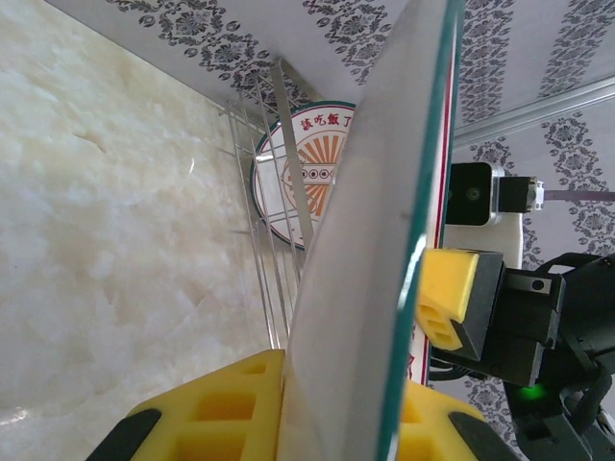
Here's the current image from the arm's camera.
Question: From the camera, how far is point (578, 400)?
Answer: About 0.264 metres from the camera.

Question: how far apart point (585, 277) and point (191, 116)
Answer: Looks like 0.411 metres.

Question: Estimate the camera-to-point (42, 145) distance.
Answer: The depth is 0.270 metres.

